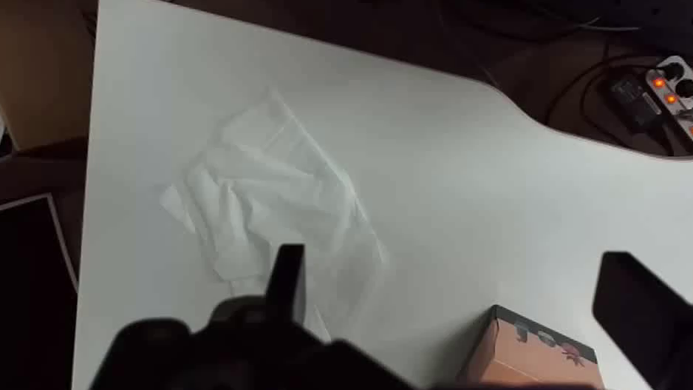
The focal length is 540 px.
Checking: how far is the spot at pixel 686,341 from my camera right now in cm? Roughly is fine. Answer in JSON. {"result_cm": 10}
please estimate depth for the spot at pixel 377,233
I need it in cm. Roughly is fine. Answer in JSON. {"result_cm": 62}
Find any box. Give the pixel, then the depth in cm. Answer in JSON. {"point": [533, 362], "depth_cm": 51}
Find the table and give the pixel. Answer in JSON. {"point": [467, 160]}
